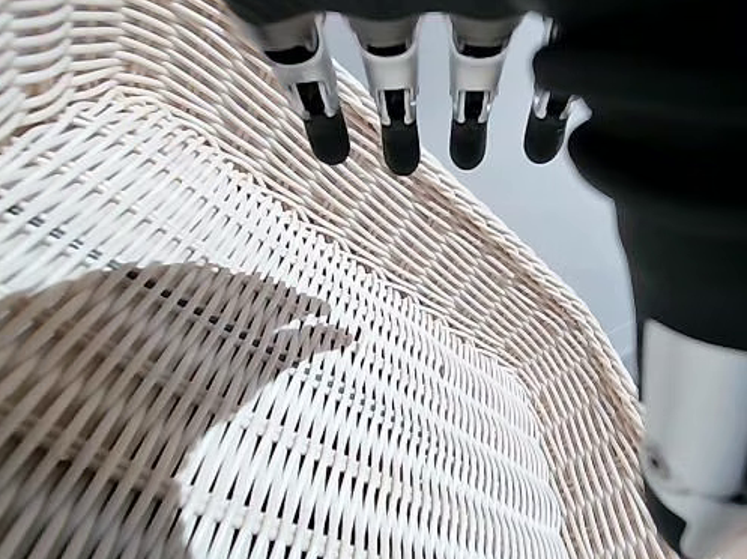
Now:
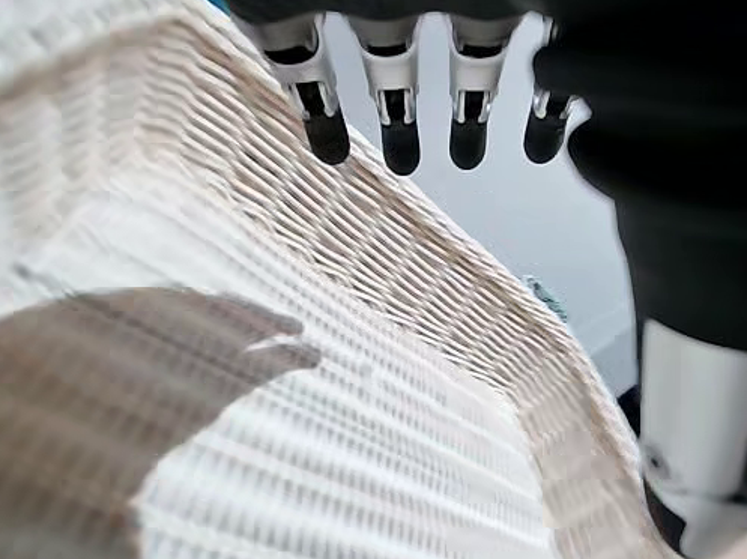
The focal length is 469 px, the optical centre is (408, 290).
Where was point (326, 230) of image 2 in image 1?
[321, 186]
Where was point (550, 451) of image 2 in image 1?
[562, 433]
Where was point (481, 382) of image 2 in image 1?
[490, 360]
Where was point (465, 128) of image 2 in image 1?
on the gripper
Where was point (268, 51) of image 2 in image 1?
on the gripper
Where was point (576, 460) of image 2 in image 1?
[588, 443]
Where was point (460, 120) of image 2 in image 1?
on the gripper
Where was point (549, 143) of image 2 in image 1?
on the gripper
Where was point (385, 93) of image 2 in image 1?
on the gripper
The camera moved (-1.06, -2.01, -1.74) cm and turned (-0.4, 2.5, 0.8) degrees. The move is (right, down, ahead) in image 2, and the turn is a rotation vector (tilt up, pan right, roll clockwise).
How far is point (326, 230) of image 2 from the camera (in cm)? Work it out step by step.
Same point in image 1: (321, 186)
Lens distortion: small
With the camera's turn undone = (321, 186) rotated by (0.4, -2.5, -0.8) degrees = (298, 183)
Shift in y = 183 - 230 = -47 px
Pixels from centre = 183 - 290 = -107 px
Depth = (focal length * move down - pixels from centre * move ahead) / shift = (469 * (-2.01) - (-107) * (-1.74)) / (-47) = (-942.69 - 186.18) / (-47) = -1128.87 / (-47) = 24.0 cm
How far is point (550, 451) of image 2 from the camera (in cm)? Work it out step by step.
Same point in image 1: (562, 433)
Lens distortion: small
With the camera's turn undone = (562, 433) rotated by (0.4, -2.5, -0.8) degrees = (541, 426)
Shift in y = 426 - 451 = -25 px
Pixels from centre = 426 - 290 = 136 px
Depth = (focal length * move down - pixels from centre * move ahead) / shift = (469 * (-2.01) - 136 * (-1.74)) / (-25) = (-942.69 - (-236.64)) / (-25) = -706.05 / (-25) = 28.2 cm
